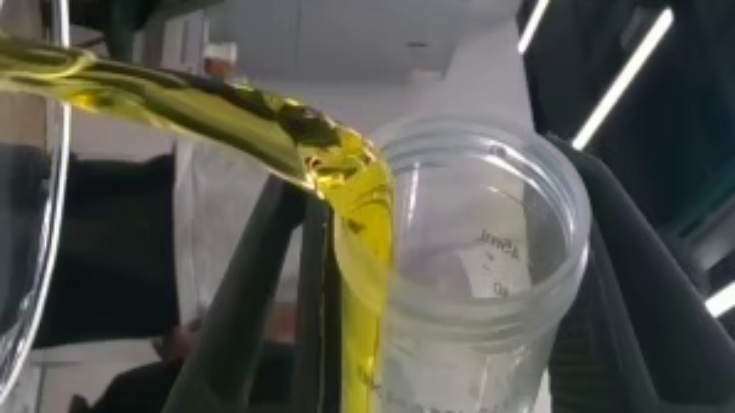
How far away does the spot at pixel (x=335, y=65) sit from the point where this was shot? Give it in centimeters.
~371.4 centimeters
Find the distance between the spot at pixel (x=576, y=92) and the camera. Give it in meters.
~5.782 meters
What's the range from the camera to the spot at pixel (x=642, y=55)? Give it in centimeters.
~496.5 centimeters
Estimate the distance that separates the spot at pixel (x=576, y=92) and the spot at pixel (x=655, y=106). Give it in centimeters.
~96.9 centimeters
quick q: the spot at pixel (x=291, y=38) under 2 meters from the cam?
no
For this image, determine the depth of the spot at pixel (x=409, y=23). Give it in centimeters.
~345.9 centimeters
